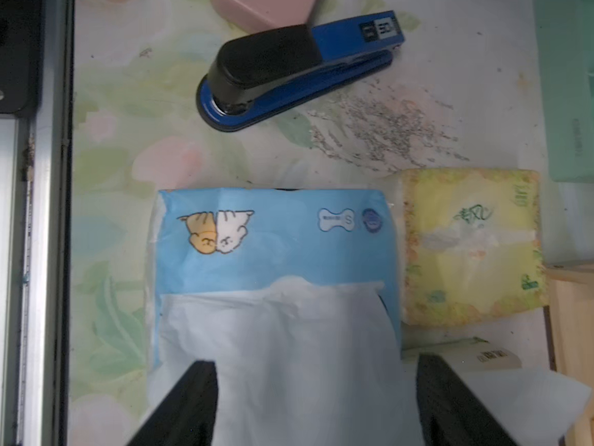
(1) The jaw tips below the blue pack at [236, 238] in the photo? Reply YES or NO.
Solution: YES.
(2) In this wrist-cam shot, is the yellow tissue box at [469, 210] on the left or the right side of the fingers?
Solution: It's right for the yellow tissue box at [469, 210].
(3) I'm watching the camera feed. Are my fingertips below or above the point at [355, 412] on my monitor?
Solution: The fingertips appear above the point at [355, 412] in the picture.
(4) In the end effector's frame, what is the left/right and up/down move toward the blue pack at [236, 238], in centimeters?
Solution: It's 4.0 centimeters left and 2.4 centimeters down in the gripper's frame.
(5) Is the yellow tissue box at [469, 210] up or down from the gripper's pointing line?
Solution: You'd move down.
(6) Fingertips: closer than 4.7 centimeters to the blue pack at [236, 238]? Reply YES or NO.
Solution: NO
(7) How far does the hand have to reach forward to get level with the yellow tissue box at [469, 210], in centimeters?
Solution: That'd be 14.5 centimeters.
